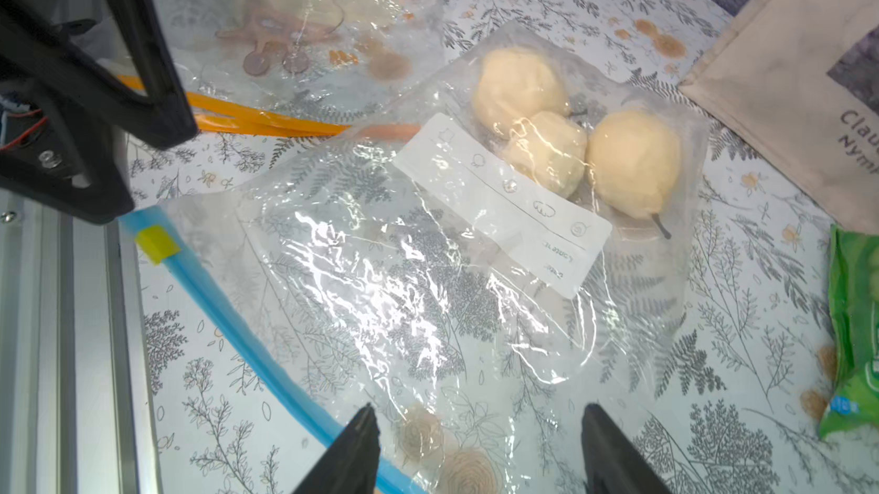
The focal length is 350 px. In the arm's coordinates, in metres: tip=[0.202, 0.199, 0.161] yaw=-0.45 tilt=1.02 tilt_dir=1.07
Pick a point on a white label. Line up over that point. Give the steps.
White label: at (500, 203)
Going straight down, the gripper lands at: (455, 444)
Gap right in the picture ≈ 0.032 m
Gap up in the picture ≈ 0.168 m
Picture right, in the arm's axes = (cos(yaw), sin(yaw)) = (cos(-0.45), sin(-0.45)) = (0.900, -0.435)
Picture up, in the arm's axes = (-sin(yaw), cos(yaw)) = (0.435, 0.900)
Move = gap right × picture right + gap up × picture up = 0.032 × (0.900, -0.435) + 0.168 × (0.435, 0.900) = (0.102, 0.137) m
Goal = tip + move = (0.202, 0.199) + (0.102, 0.137) = (0.304, 0.336) m
Distance to move = √(0.102² + 0.137²) = 0.171 m
Lined up before moving (within 0.02 m)? 0.171 ≥ 0.02, so no
